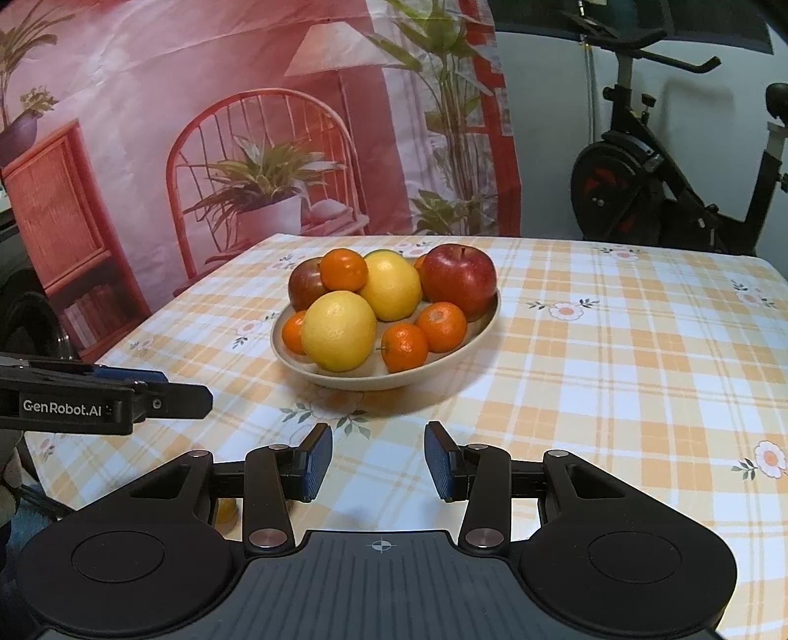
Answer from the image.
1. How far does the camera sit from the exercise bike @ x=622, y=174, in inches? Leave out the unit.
37.0
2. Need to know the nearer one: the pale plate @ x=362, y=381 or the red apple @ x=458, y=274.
pale plate
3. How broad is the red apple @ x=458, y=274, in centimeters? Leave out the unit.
6.4
